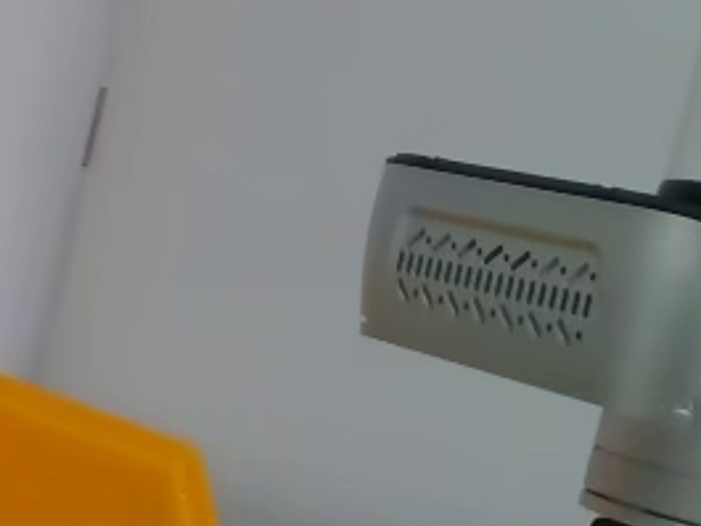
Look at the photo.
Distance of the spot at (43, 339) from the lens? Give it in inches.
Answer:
35.6
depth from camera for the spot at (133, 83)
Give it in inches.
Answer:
34.7
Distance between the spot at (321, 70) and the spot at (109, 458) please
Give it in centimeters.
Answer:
38.1
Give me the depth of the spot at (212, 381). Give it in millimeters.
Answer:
884
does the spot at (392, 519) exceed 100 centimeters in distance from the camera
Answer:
no
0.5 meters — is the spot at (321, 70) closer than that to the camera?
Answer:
no
